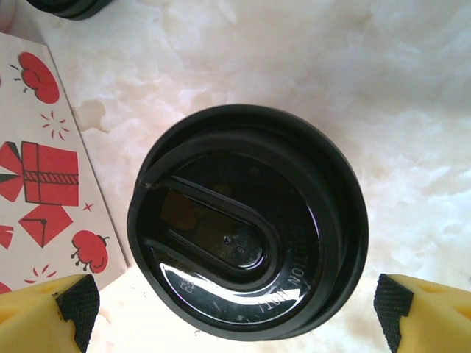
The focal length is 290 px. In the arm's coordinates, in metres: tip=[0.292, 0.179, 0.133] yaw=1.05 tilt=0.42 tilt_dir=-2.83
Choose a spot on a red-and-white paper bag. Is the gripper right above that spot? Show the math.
Red-and-white paper bag: pixel (37, 169)
Where the gripper would land: (253, 261)
Offset right in the image: about -0.177 m
Offset up in the image: about 0.023 m
Image right, in the arm's axes = (cos(yaw), sin(yaw)) = (cos(1.05), sin(1.05)) = (0.498, 0.867)
Image up, in the arm's axes = (-sin(yaw), cos(yaw)) = (-0.867, 0.498)
Move = offset right * image right + offset up * image up = -0.177 * (0.498, 0.867) + 0.023 * (-0.867, 0.498) = (-0.108, -0.142) m
Target = tip + move = (0.292, 0.179) + (-0.108, -0.142) = (0.184, 0.037) m
Distance to move = sqrt((-0.108)^2 + (-0.142)^2) = 0.178 m
Lined up (within 0.02 m)? 0.178 >= 0.02, so no
